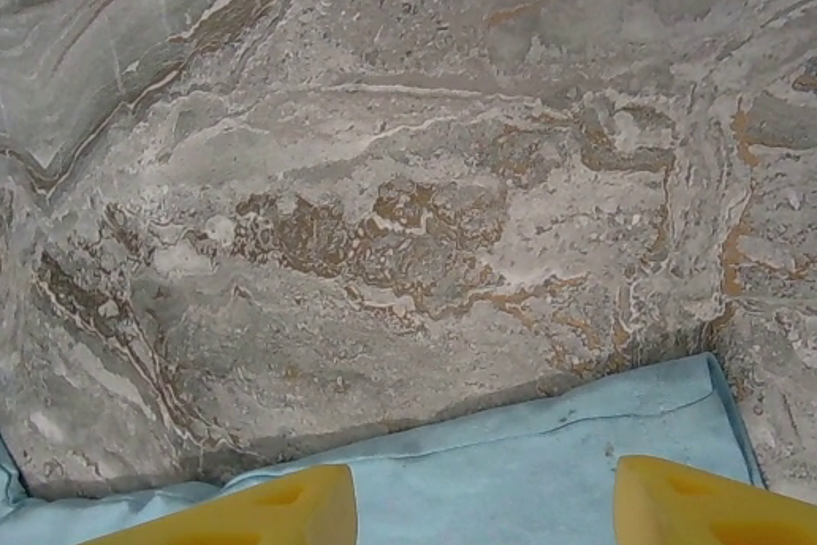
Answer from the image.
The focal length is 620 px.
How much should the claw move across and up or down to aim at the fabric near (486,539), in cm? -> Right 0.2 cm and down 9.4 cm
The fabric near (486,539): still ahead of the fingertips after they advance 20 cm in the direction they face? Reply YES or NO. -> NO
